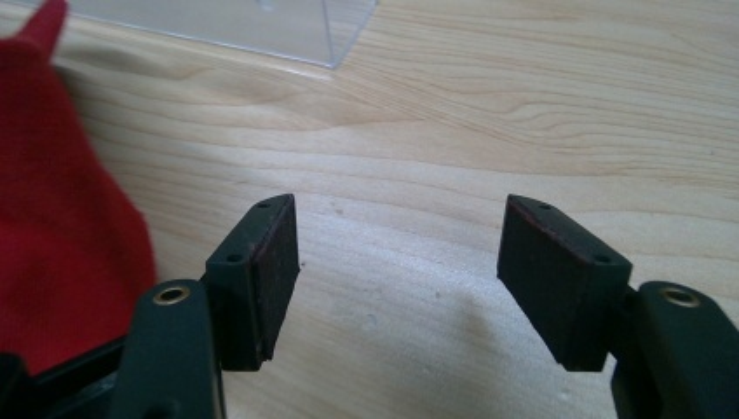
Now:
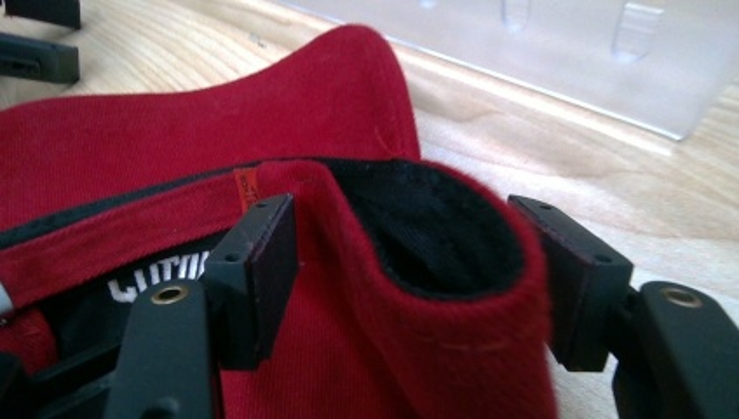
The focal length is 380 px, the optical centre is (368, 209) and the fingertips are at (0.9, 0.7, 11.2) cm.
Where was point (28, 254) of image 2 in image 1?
out of view
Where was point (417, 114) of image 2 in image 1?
[144, 79]
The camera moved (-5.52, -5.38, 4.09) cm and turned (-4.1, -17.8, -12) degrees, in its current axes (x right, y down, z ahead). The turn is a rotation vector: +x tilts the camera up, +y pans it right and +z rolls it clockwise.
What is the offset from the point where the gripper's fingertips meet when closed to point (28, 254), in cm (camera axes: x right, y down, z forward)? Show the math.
In image 1: out of view, so can't triangulate
Depth by eye ~ 9.9 cm
Right of the camera = (x - centre x) * depth / focal length = (28 - 368) * 9.9 / 380 = -8.9 cm
Down from the camera = (y - centre y) * depth / focal length = (254 - 209) * 9.9 / 380 = 1.2 cm
From the fingertips = (right, down, depth) - fingertips = (-8.9, 1.2, 9.9) - (0.9, 0.7, 11.2) = (-9.8, 0.5, -1.3) cm
Would the fingertips close on that exact spot? no
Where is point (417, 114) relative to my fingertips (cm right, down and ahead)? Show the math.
In image 1: (144, 79)
Lens distortion: small
Corrected for the turn = (144, 79) rotated by (4.1, 17.8, 12) degrees = (308, 35)
Shift in x = 308 - 417 = -109 px
Pixels from centre = 308 - 368 = -60 px
Depth = (focal length * move right - pixels from centre * move ahead) / shift = (380 * (-5.52) - (-60) * 4.09) / (-109) = (-2097.6 - (-245.4)) / (-109) = -1852.2 / (-109) = 17.0 cm
Right of the camera = (x - centre x) * depth / focal length = (417 - 368) * 17.0 / 380 = 2.2 cm
Down from the camera = (y - centre y) * depth / focal length = (114 - 209) * 17.0 / 380 = -4.2 cm
From the fingertips = (right, down, depth) - fingertips = (2.2, -4.2, 17.0) - (0.9, 0.7, 11.2) = (1.3, -4.9, 5.8) cm
Would the fingertips close on that exact spot? no
